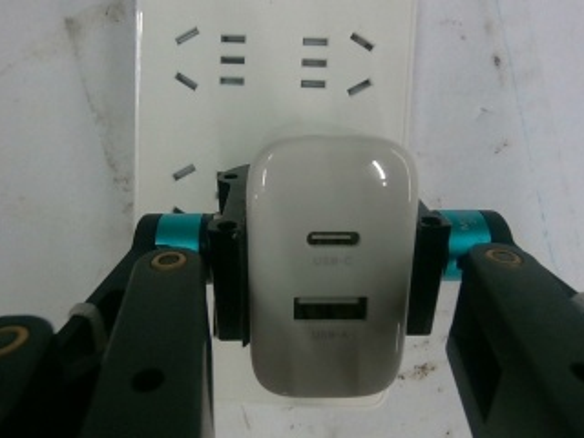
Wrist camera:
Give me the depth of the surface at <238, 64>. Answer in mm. Roughly 122 millimetres from the viewpoint.
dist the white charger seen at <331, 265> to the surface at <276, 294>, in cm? approx 1.3 centimetres
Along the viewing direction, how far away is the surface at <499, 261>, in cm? Approximately 7.4 centimetres.
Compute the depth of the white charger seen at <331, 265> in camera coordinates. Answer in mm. 79 millimetres from the camera.
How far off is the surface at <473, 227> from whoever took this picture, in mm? It's roughly 84 millimetres from the lens.
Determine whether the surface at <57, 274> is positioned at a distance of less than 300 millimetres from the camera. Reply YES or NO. YES
